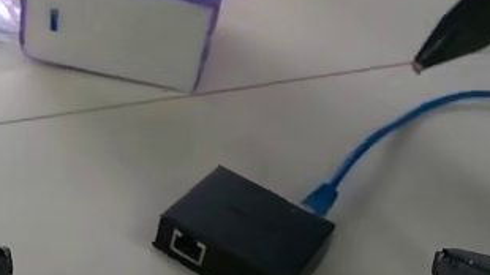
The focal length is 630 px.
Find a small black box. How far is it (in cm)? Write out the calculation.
Location: (233, 231)
Edge pixels: (182, 199), (309, 274)
Size in pixels = √((309 − 182)² + (274 − 199)²) = 147 px
Actual size ≈ 5.4 cm
Distance = focal length × actual size ÷ size in pixels = 630 × 5.4 ÷ 147 = 23.1 cm
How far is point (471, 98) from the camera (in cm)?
37.9
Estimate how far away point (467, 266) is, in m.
0.10
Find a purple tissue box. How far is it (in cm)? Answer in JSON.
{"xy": [138, 19], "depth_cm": 30.7}
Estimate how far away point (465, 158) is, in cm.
32.5
